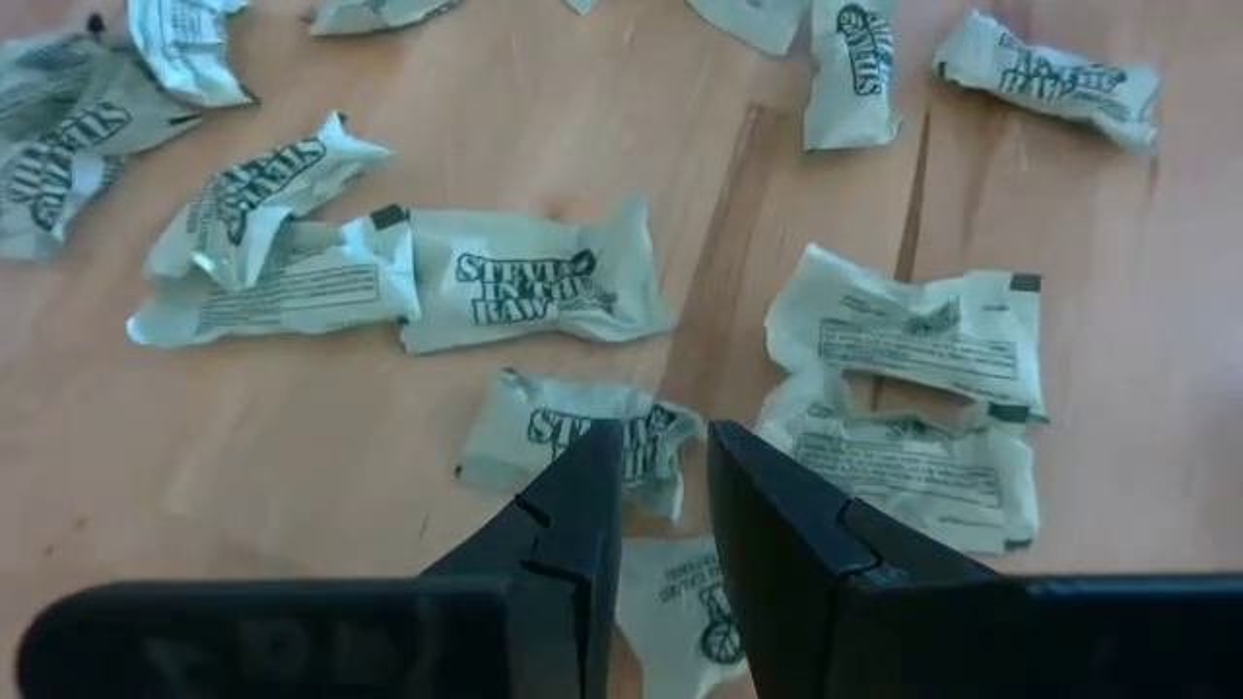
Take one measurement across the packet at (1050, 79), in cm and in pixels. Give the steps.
True span ≈ 5.5 cm
Endpoints: (942, 45), (1153, 112)
Span in the image = √((1153 − 942)² + (112 − 45)²) = 221 px
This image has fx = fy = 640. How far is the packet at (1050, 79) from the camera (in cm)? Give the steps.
Distance = focal length × true span / span in the image = 640 × 5.5 / 221 = 15.9 cm
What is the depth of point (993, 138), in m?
0.16
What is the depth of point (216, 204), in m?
0.13
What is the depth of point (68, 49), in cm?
14.6
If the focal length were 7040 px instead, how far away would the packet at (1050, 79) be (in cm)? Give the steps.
Distance = focal length × true span / span in the image = 7040 × 5.5 / 221 = 175.2 cm
